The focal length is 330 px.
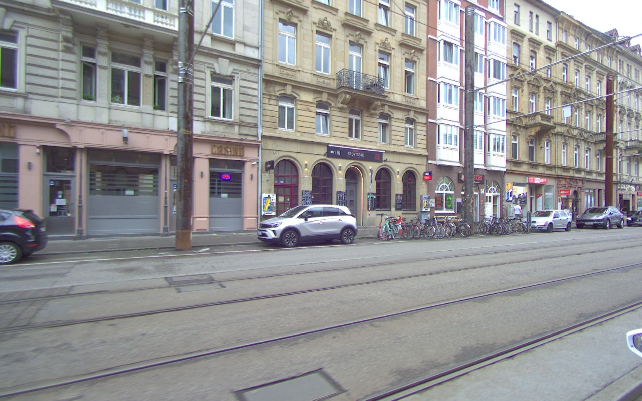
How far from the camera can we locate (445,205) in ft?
77.3

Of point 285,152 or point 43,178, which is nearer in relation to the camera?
point 43,178

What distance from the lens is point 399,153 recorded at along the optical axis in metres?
21.2

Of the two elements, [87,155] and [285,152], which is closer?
[87,155]

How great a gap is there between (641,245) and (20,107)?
21.5 meters

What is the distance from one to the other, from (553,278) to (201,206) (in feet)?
44.0

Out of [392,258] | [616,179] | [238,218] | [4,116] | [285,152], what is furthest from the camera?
[616,179]

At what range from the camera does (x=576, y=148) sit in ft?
109

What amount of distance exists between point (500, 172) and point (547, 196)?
27.6ft

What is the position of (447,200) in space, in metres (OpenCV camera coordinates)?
(8.95, -0.16, 23.74)

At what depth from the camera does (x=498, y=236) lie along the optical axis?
45.0ft

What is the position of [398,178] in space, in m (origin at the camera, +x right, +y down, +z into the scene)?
(4.80, -1.49, 21.12)

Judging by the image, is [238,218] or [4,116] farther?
[238,218]

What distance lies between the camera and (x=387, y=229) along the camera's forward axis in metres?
14.8

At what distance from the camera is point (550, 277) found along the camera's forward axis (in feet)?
19.7

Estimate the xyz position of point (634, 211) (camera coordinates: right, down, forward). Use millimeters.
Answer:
(27901, 759, 29563)

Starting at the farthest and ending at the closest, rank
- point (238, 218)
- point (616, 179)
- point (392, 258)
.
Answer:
point (616, 179) → point (238, 218) → point (392, 258)

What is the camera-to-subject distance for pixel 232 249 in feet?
31.3

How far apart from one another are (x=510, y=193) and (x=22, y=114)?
3088 centimetres

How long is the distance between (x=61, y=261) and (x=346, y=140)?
14.5 meters

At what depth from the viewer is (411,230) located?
15501 mm

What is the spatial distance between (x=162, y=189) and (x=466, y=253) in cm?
1223

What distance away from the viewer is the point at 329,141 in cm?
1845
